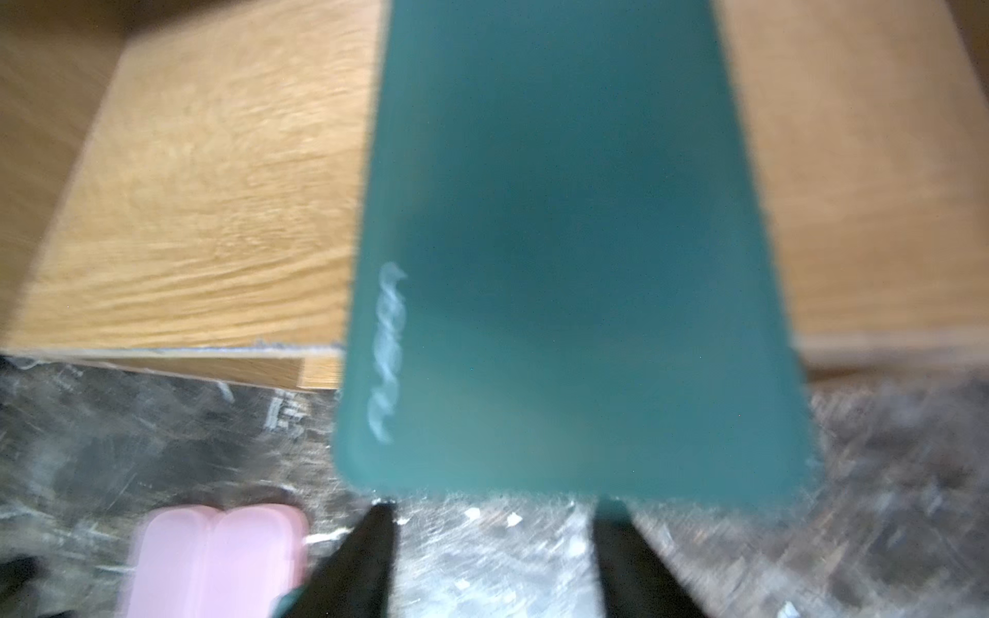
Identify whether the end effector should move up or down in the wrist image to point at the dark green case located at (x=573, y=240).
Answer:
up
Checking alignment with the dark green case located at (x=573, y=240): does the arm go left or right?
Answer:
right
